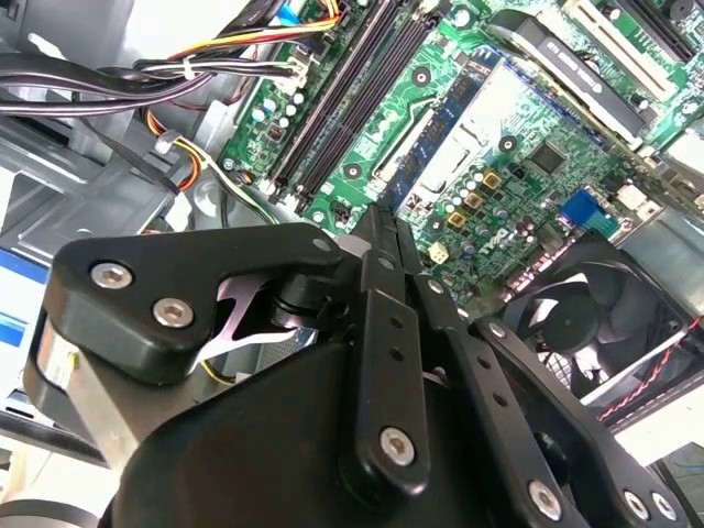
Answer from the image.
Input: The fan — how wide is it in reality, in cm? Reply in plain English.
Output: Around 6.2 centimeters, I'd say.
